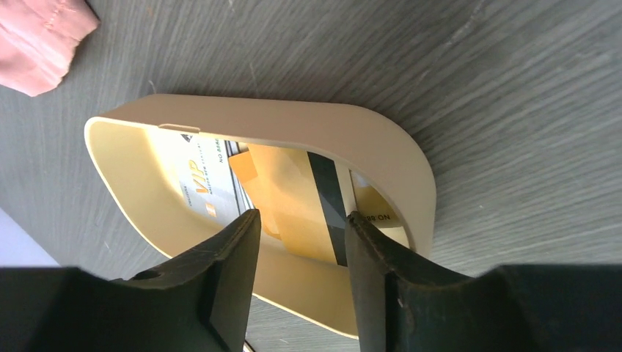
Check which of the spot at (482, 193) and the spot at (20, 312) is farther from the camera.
the spot at (482, 193)

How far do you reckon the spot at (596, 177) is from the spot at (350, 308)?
approximately 0.111 meters

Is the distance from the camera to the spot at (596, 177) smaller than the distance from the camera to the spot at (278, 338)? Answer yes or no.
yes

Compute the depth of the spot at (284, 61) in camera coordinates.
approximately 0.135 meters

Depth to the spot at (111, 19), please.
approximately 0.175 meters

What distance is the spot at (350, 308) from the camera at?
approximately 0.157 meters

